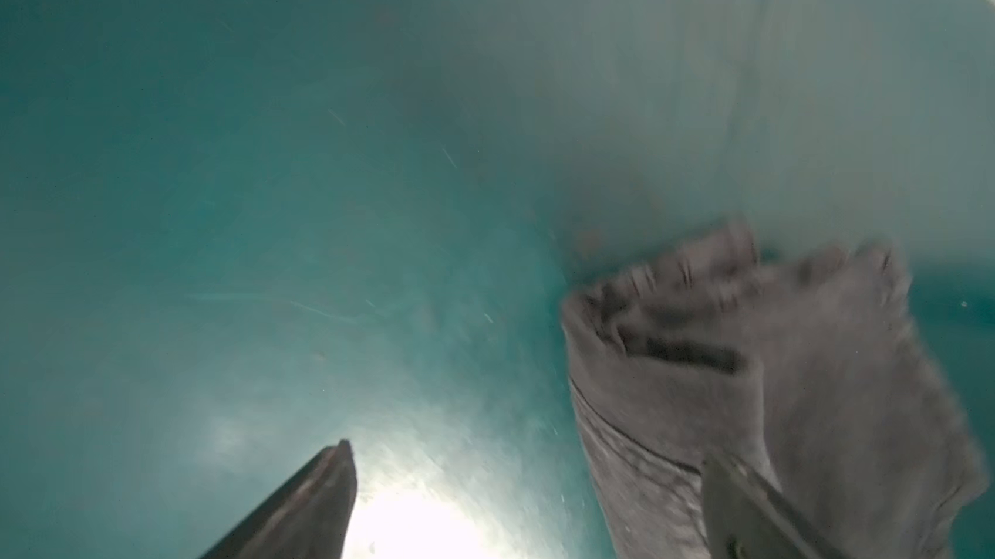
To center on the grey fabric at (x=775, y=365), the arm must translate right.
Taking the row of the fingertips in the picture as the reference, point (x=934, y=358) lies above it.
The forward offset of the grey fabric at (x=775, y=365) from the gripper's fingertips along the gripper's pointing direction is 11.7 centimetres.
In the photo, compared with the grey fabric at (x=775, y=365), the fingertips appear lower.
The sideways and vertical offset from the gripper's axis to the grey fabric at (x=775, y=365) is 14.4 centimetres to the right and 7.2 centimetres down.
